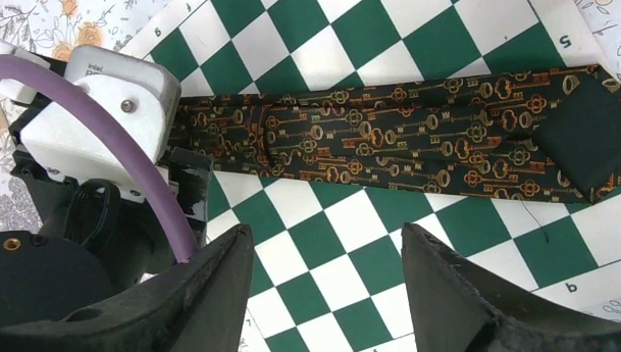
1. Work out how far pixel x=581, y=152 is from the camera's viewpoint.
Around 24.8 cm
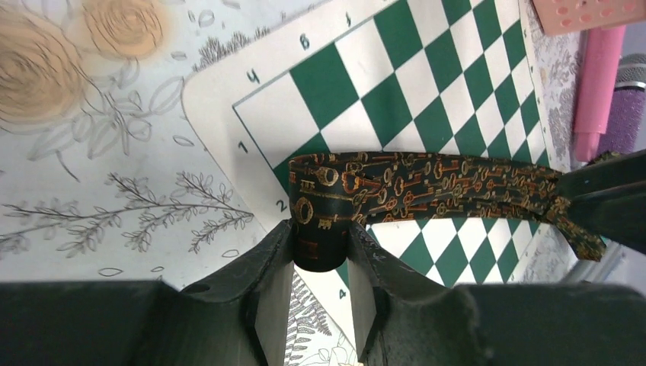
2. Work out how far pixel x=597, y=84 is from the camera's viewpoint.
Around 39.5 cm
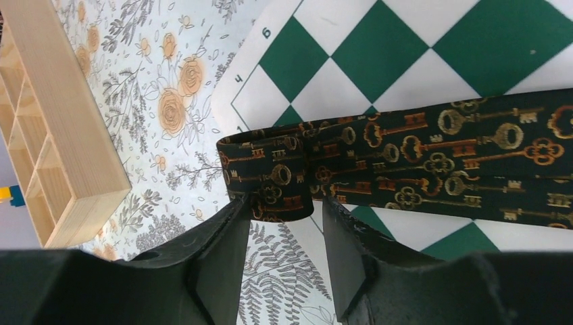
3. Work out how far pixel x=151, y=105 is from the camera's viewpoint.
Around 27.4 cm
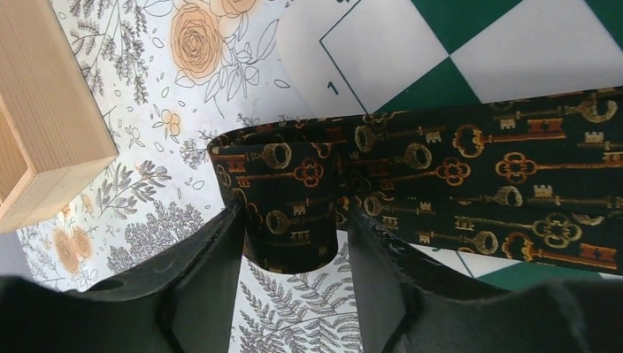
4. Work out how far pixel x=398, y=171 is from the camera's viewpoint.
Around 14.0 cm
